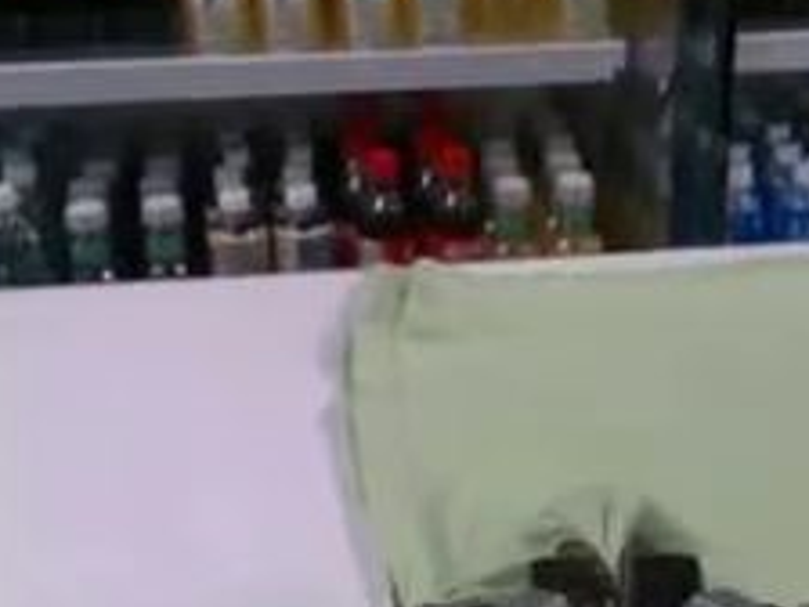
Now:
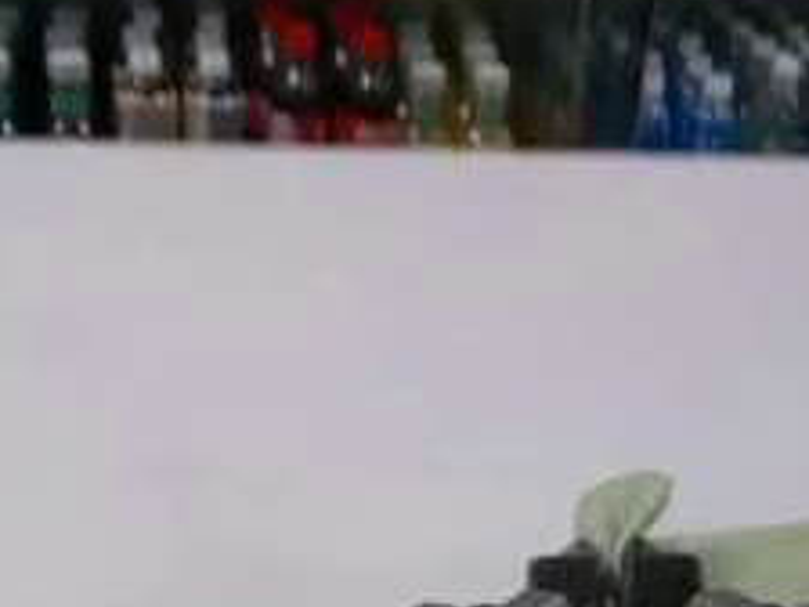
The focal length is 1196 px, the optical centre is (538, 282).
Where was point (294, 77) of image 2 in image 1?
[379, 202]
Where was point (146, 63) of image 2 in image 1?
[235, 201]
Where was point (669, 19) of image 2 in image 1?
[753, 111]
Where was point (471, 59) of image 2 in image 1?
[554, 169]
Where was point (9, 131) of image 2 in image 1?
[107, 278]
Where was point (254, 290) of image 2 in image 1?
[288, 425]
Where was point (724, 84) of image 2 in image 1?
out of view
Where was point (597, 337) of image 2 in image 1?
[648, 450]
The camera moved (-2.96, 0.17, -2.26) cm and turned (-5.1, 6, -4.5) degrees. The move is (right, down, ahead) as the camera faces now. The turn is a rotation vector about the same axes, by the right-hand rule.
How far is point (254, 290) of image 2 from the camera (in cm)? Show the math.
In image 1: (288, 425)
Lens distortion: small
With the camera's turn undone = (288, 425) rotated by (5.1, -6, 4.5) degrees = (149, 295)
Shift in x = 149 - 254 = -105 px
Pixels from centre = 149 - 538 = -389 px
Depth = (focal length × move right - pixels from centre × move ahead) / shift = (1196 × (-2.96) - (-389) × (-2.26)) / (-105) = (-3540.16 - 879.14) / (-105) = -4419.3 / (-105) = 42.1 cm
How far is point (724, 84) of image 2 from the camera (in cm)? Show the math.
In image 1: out of view, so can't triangulate
Depth by eye ≈ 135.5 cm
